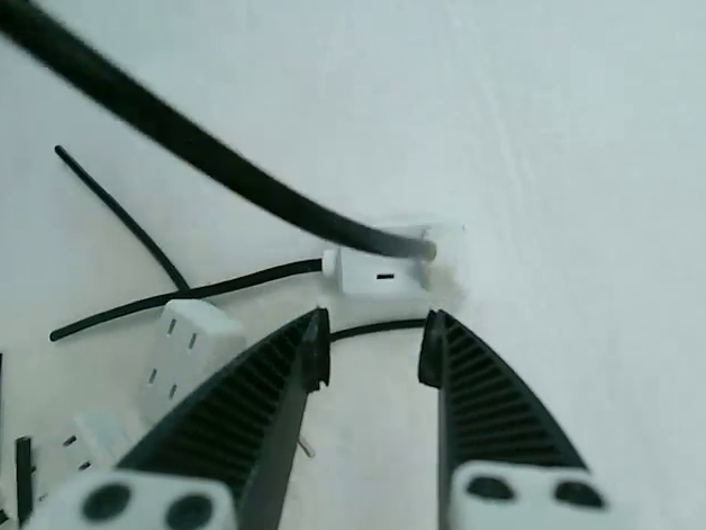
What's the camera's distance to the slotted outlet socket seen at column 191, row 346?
19.4 centimetres
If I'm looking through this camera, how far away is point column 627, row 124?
19.5 centimetres
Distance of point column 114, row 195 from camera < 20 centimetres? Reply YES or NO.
NO
